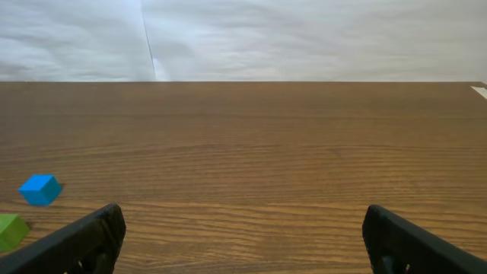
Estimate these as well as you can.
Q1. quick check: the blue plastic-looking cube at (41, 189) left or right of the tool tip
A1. left

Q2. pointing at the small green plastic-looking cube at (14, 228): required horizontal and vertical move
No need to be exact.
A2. 237 millimetres left, 128 millimetres down

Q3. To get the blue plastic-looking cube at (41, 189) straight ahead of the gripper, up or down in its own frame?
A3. down

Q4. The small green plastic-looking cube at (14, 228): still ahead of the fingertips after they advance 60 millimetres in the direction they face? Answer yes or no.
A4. yes

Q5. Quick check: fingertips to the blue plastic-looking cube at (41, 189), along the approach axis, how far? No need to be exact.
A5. 155 millimetres

